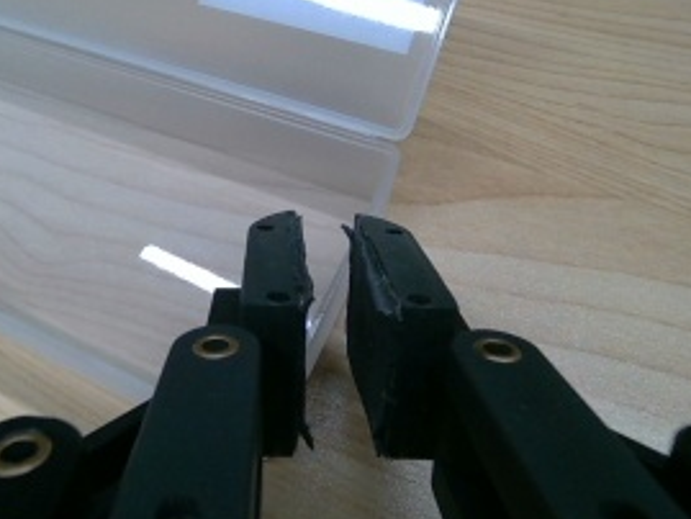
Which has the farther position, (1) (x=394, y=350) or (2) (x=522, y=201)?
(2) (x=522, y=201)

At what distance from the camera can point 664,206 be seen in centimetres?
14.5

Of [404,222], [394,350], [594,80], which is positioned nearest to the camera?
[394,350]

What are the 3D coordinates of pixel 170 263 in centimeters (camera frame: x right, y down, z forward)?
(-4.1, 0.1, 12.8)

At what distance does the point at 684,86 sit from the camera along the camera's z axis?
169 millimetres

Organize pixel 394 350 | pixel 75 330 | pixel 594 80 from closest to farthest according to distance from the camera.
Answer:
1. pixel 394 350
2. pixel 75 330
3. pixel 594 80

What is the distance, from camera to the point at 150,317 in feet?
0.395

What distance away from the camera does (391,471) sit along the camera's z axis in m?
0.107

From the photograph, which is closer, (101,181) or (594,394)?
(594,394)

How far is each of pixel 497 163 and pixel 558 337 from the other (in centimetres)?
5.0

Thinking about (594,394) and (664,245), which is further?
(664,245)

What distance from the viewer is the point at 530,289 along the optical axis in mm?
130

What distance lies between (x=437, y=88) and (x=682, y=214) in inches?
2.74

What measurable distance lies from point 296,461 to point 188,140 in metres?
0.090

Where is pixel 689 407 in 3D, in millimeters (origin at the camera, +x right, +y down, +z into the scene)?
(66, 29, 118)

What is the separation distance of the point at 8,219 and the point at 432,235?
0.106 metres

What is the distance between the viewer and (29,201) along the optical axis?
13.6 cm

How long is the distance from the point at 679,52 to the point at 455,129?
3.05 inches

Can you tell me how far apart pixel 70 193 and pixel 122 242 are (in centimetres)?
2.3

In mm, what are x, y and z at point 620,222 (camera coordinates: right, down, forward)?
(65, -9, 141)

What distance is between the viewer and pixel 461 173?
147 mm

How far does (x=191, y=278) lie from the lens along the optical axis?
126 millimetres

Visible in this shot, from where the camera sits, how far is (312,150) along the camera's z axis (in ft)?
0.466
